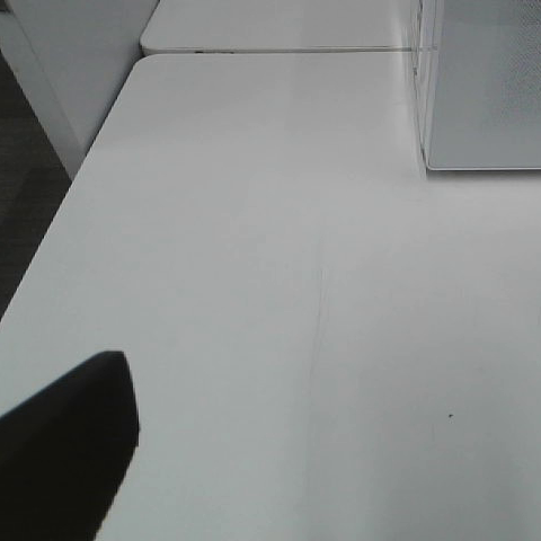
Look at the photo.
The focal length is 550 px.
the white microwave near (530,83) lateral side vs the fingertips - Right
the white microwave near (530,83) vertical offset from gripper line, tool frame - 33 mm up
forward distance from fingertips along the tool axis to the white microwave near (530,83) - 378 mm
